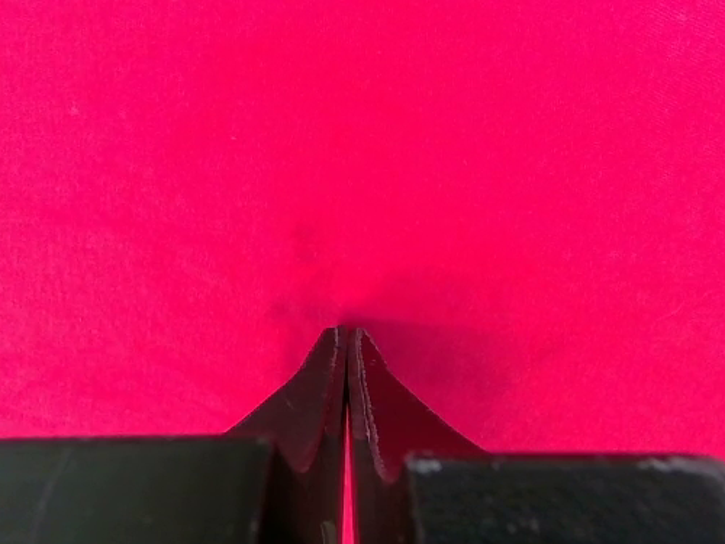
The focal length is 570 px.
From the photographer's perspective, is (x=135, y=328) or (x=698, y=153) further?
(x=135, y=328)

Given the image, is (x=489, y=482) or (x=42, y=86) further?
(x=42, y=86)

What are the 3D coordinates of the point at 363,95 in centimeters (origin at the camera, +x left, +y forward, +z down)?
(0.0, 13.3, -4.1)

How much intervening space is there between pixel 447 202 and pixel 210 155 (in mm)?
59

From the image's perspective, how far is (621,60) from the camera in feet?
0.414

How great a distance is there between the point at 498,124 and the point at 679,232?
0.051 metres

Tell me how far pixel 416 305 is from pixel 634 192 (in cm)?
5.9

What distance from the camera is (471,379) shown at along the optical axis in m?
0.155

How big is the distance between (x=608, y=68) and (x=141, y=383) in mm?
147

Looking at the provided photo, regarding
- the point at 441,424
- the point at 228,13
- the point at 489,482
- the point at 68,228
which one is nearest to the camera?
the point at 489,482

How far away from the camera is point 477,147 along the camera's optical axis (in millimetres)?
135

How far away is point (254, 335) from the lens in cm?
15.6

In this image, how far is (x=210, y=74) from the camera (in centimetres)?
13.5

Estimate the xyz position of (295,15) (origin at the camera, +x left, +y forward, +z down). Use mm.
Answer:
(15, 129, -58)

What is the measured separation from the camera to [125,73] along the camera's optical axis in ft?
0.446

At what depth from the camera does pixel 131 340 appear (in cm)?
16.0

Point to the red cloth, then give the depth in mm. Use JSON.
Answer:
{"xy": [341, 105], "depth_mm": 134}

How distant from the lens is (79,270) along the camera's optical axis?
15.4 centimetres
